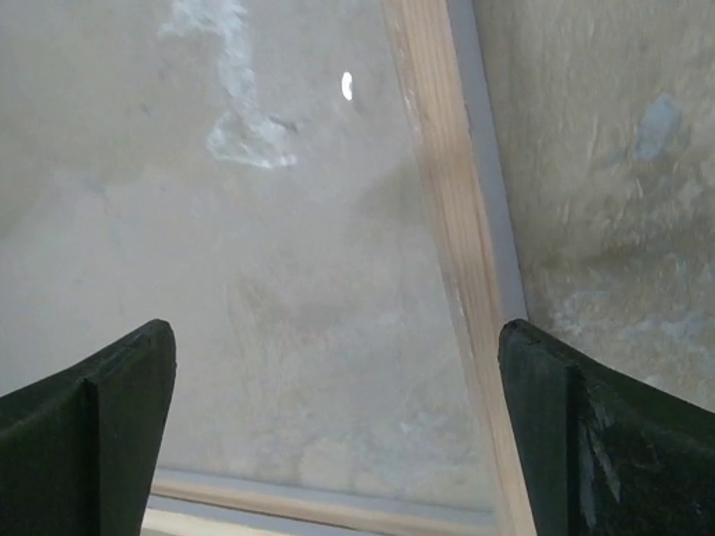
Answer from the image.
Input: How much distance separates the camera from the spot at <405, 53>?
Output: Roughly 14.6 cm.
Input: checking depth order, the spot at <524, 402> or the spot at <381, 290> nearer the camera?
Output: The spot at <524, 402>.
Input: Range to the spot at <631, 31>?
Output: Depth: 13.4 cm.
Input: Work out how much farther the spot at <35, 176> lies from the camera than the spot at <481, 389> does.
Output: 4.4 cm farther.
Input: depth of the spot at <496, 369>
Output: Somewhere near 18.3 cm.
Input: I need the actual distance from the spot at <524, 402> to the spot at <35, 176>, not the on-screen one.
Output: Around 20.5 cm.
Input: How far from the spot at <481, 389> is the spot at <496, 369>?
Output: Somewhere around 1.1 cm.
